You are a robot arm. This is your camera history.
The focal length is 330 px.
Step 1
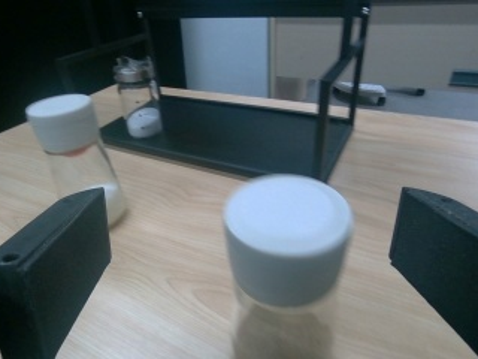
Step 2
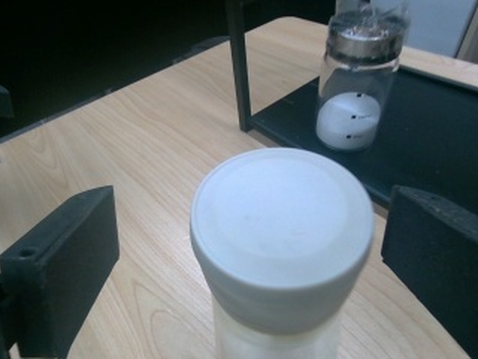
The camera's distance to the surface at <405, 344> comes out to 7.7 inches.
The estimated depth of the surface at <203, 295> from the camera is 9.1 inches.
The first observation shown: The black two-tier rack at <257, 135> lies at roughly 18.5 inches from the camera.
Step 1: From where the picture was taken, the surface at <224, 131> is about 19.2 inches away.
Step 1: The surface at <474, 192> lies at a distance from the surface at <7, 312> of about 16.0 inches.
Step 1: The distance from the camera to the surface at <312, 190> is 5.3 inches.
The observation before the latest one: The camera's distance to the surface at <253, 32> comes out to 69.4 inches.
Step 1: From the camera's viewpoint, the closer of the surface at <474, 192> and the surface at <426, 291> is the surface at <426, 291>.
